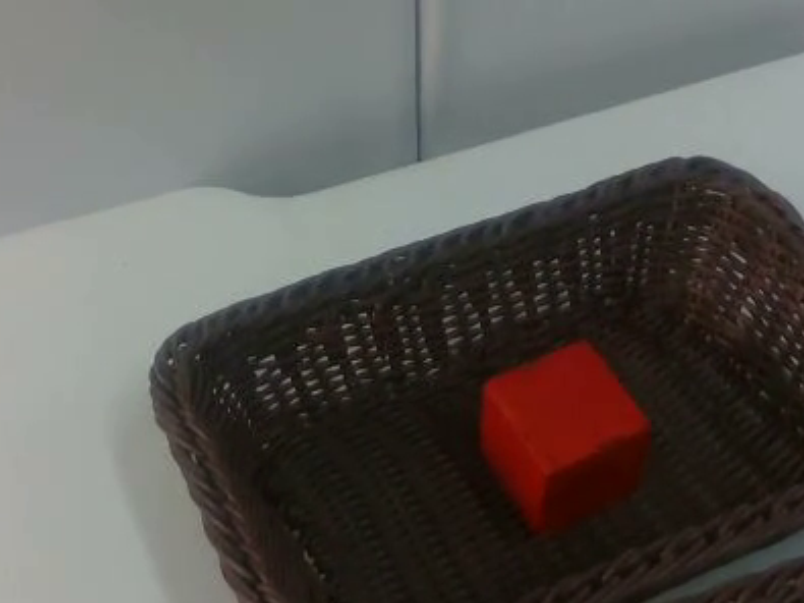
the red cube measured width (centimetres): 6
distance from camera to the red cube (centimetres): 48
